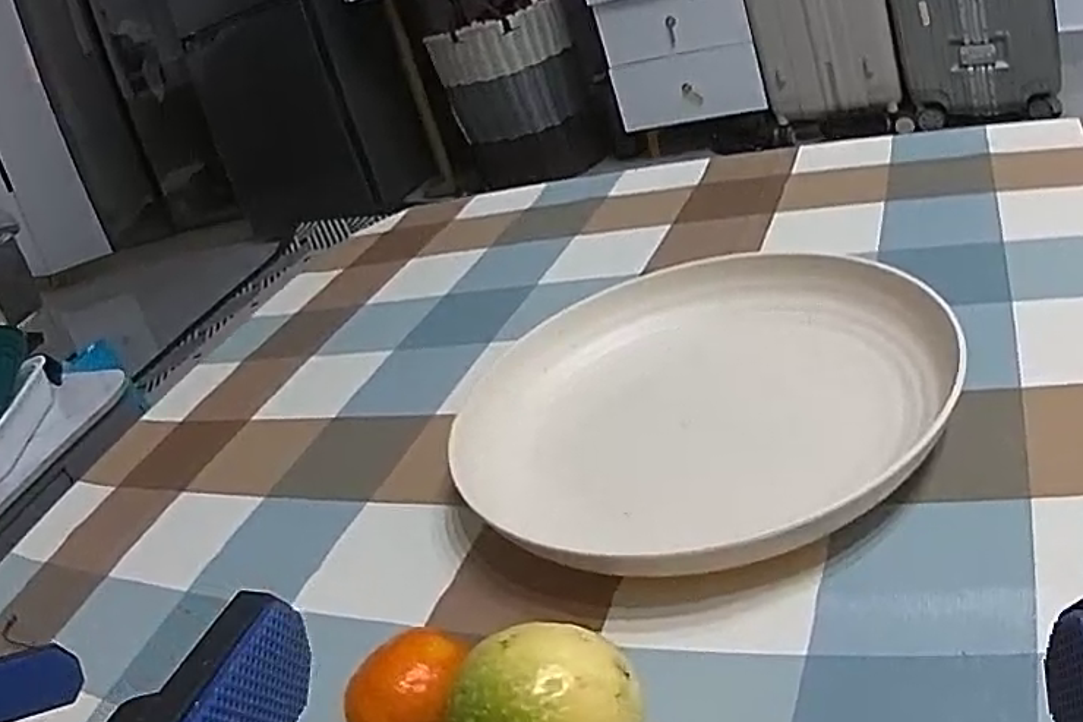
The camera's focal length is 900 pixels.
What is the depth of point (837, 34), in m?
2.05
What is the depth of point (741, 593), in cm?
30.8
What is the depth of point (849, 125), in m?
2.17
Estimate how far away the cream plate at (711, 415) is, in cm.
37.4
